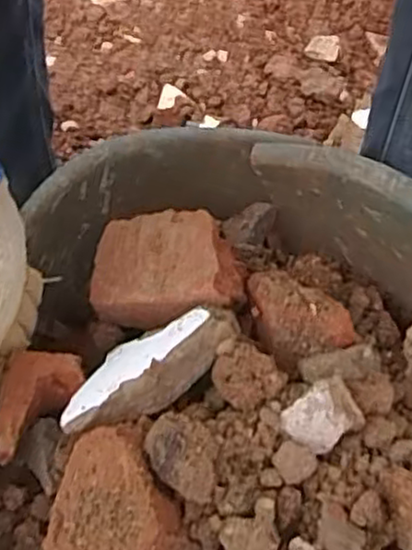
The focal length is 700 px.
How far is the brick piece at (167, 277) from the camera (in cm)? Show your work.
Endpoints: (91, 274), (244, 273)
True size ≈ 9.8 cm
Apparent size = sqrt((244 - 91)^2 + (274 - 273)^2) = 153 px
Distance from the camera = focal length * true size / apparent size = 700 * 9.8 / 153 = 44.8 cm
